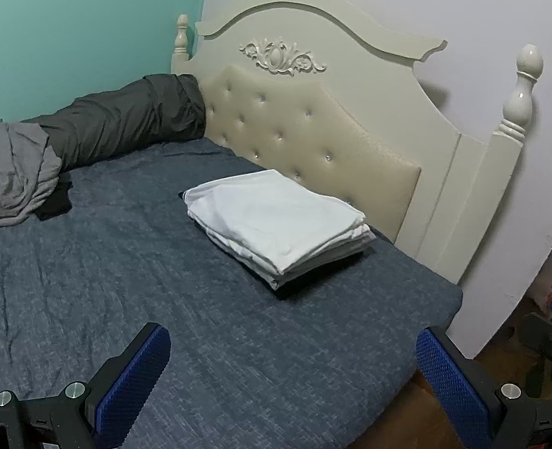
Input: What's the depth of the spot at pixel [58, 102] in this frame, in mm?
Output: About 960 millimeters.
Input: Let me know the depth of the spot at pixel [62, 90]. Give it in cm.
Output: I'd estimate 94.9 centimeters.
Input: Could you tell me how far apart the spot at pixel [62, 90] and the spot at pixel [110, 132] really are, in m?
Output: ~0.370 meters
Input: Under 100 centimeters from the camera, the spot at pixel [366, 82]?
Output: Yep.
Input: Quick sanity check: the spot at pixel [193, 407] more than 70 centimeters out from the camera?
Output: Nope.
